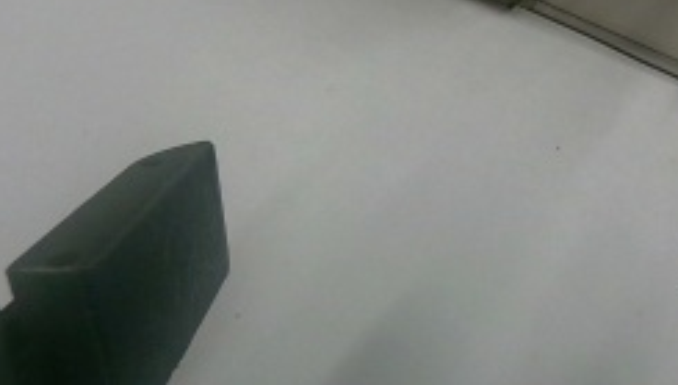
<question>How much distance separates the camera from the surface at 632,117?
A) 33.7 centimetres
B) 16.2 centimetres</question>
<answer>B) 16.2 centimetres</answer>
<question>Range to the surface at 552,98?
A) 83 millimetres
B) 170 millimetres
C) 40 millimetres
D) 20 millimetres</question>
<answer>B) 170 millimetres</answer>
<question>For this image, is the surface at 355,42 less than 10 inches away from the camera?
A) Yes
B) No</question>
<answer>A) Yes</answer>
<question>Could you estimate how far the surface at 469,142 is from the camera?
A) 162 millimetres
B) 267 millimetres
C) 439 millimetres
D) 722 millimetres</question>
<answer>A) 162 millimetres</answer>
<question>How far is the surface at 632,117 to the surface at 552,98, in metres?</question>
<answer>0.023 metres</answer>
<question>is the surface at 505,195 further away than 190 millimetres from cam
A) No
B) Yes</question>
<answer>A) No</answer>
